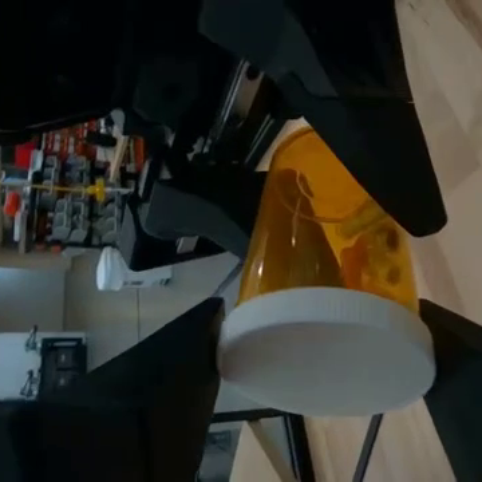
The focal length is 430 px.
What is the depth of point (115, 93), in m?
0.144
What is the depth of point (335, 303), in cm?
8.0
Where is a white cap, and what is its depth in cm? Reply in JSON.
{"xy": [326, 350], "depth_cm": 8.4}
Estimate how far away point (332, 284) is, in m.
0.087
